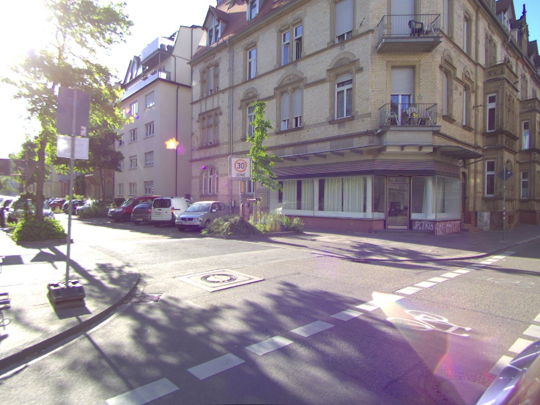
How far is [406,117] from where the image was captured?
1541cm

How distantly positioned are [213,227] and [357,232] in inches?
255

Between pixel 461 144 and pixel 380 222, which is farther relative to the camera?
pixel 461 144

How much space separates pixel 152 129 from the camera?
32.9m

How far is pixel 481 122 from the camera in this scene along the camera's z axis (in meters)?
19.7

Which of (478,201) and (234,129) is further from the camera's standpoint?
(234,129)

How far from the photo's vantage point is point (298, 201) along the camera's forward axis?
20963 mm

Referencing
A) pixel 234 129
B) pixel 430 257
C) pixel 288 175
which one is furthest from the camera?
pixel 234 129

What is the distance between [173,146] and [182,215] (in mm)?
17848

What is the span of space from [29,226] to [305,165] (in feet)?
42.4

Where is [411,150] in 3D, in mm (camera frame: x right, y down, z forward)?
(6304, -2230, 15372)

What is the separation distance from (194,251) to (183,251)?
0.28 metres

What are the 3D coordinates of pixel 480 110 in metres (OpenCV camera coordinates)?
(11.90, -5.05, 19.80)

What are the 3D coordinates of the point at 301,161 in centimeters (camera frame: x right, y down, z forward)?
(170, -218, 1876)

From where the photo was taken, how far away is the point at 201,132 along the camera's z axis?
85.5 ft

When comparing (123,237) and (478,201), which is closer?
(123,237)

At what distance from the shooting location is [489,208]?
20232 mm

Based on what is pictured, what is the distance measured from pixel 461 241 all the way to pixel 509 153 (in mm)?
10931

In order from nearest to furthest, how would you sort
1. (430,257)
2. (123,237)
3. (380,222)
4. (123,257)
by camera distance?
(123,257) → (430,257) → (123,237) → (380,222)

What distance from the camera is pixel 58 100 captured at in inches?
176

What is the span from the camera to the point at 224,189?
23679 millimetres

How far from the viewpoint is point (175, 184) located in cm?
3263

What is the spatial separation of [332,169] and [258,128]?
5.08 metres
